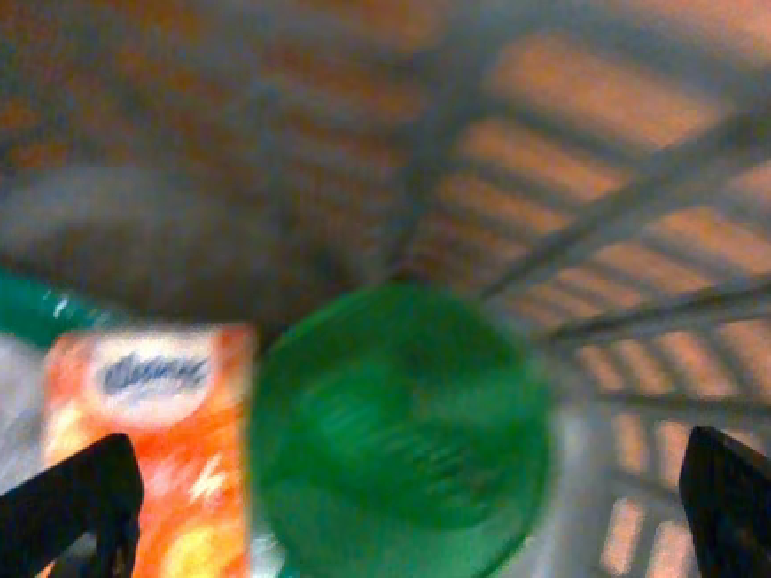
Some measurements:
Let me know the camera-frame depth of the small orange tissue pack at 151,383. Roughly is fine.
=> 16 cm
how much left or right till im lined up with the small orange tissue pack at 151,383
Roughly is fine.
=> 7 cm left
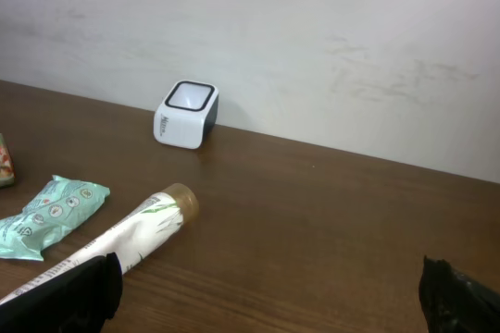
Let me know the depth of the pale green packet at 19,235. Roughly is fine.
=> 24 cm
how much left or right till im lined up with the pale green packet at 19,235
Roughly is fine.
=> 20 cm left
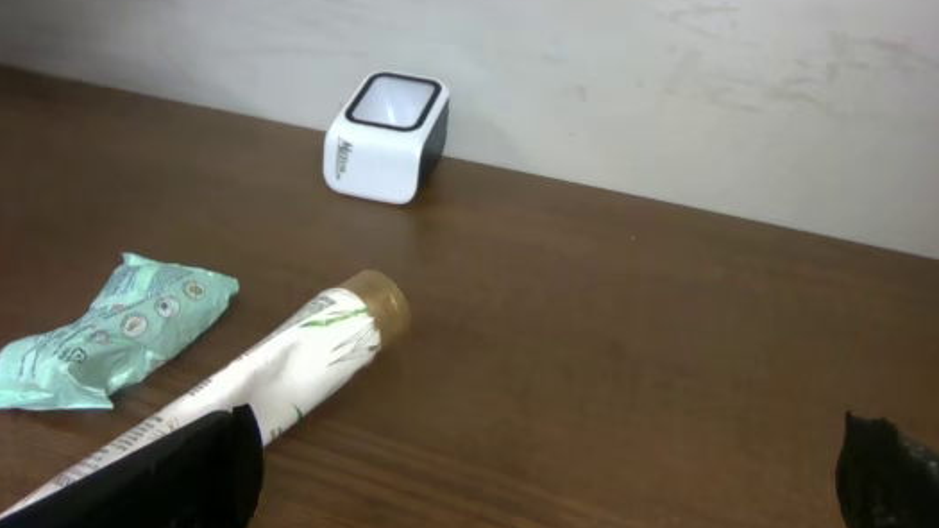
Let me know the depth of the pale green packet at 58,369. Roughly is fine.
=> 24 cm
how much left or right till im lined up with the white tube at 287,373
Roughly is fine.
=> 12 cm left
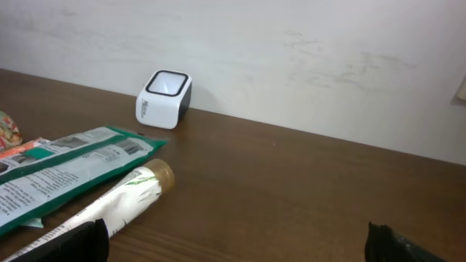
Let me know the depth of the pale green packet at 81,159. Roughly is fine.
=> 32 cm
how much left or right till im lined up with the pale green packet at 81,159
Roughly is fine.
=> 19 cm left
